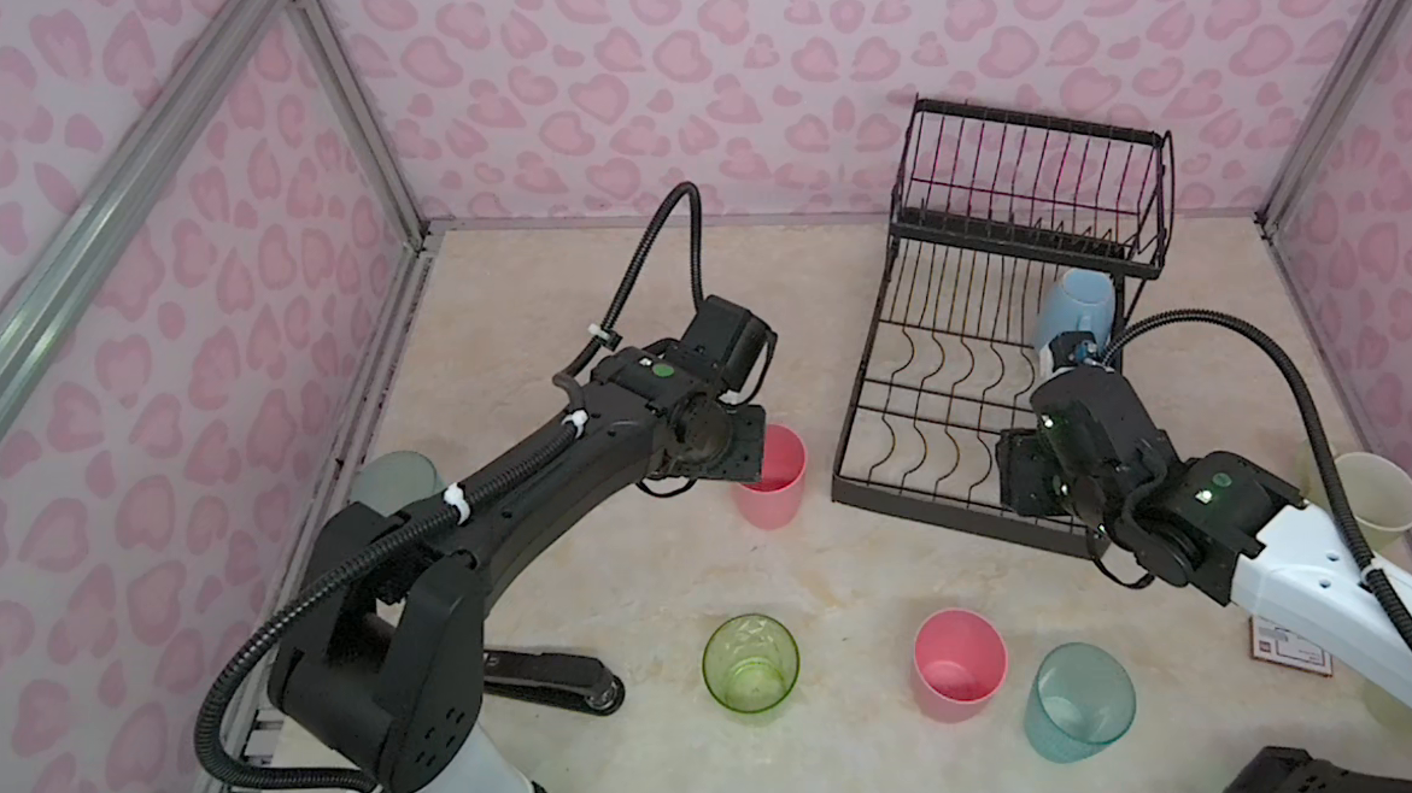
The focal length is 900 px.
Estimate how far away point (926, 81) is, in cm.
110.1
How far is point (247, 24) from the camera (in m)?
0.861
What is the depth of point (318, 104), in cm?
105.2
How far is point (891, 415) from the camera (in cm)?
100.9
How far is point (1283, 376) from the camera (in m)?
0.637
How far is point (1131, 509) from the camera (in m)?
0.589
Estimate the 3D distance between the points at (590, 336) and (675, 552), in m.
0.320
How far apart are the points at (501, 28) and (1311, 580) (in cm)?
95.0
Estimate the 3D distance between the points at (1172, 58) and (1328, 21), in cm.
17.1
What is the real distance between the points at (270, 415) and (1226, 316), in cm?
93.3
